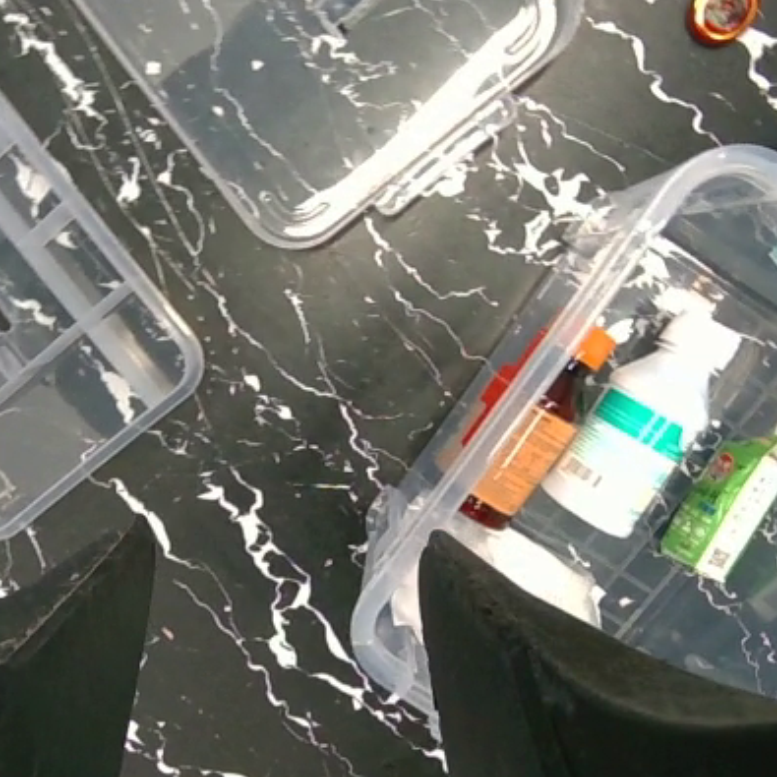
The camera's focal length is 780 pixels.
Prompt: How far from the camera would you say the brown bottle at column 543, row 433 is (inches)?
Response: 13.1 inches

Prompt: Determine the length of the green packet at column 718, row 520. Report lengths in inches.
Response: 2.6 inches

